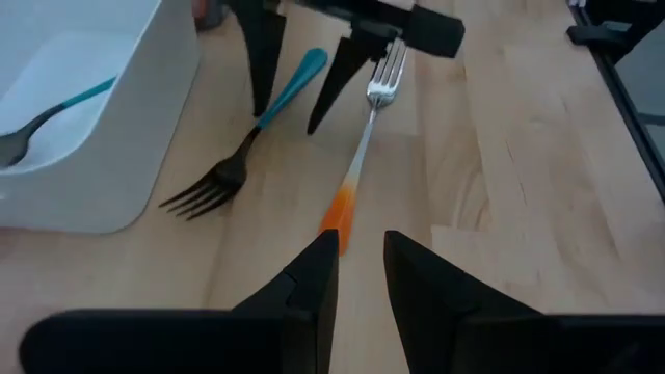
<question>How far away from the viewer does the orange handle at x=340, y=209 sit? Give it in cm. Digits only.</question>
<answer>23</answer>
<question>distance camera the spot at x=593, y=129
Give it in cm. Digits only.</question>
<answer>30</answer>
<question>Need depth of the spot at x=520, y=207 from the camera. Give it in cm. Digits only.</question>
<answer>25</answer>
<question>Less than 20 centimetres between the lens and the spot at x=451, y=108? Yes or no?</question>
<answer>No.</answer>
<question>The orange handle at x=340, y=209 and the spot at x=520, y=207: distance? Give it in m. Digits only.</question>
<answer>0.14</answer>
